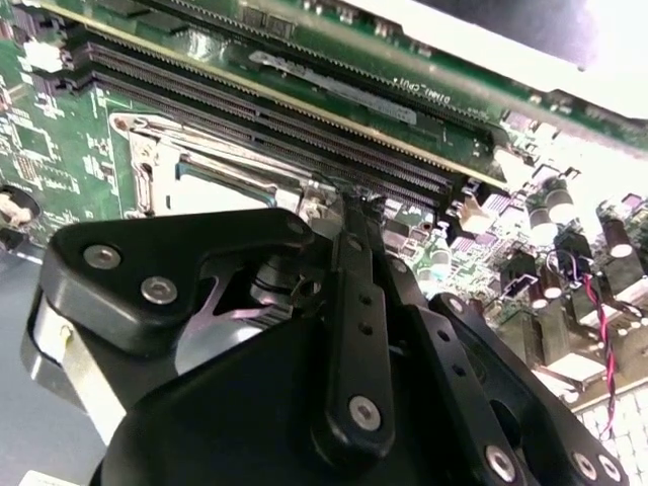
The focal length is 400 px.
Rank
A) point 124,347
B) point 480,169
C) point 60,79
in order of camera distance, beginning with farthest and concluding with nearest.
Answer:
point 60,79
point 480,169
point 124,347

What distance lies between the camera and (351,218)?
13.6 centimetres

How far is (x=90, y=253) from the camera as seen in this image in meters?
0.072

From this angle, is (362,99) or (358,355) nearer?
(358,355)

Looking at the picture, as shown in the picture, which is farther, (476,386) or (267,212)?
(267,212)

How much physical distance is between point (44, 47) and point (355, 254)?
11.3cm

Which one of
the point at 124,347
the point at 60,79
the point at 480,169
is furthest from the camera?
the point at 60,79

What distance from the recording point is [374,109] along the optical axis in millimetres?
106

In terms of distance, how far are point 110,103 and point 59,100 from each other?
0.077 ft

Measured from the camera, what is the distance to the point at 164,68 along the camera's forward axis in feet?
0.433

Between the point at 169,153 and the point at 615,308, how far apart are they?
17.5cm

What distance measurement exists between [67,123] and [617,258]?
22.1 centimetres

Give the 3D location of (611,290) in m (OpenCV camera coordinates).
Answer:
(0.104, 0.018, 0.144)

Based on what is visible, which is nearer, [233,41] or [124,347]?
[124,347]

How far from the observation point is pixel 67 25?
119 mm

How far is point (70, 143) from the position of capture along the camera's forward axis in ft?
0.564

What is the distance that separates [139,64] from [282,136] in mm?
52

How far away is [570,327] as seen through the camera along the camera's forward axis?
6.14 inches

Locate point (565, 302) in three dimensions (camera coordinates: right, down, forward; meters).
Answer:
(0.100, 0.025, 0.165)

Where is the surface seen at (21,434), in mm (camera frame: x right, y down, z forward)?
(-139, 90, 184)

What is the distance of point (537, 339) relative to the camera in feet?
0.556

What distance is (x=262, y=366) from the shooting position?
0.232 feet

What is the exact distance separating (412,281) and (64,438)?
0.596 ft
